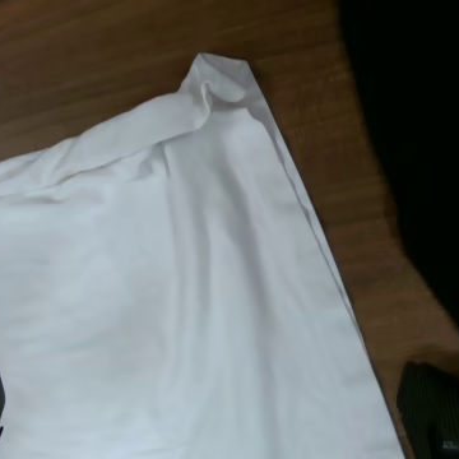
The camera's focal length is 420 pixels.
### If you stood beside the camera facing the same way as the lens, which side is the white fabric at (x=115, y=262) on, right or left?
left

### Is more or less of the white fabric at (x=115, y=262) found on the photo's right half than on its left half?
less

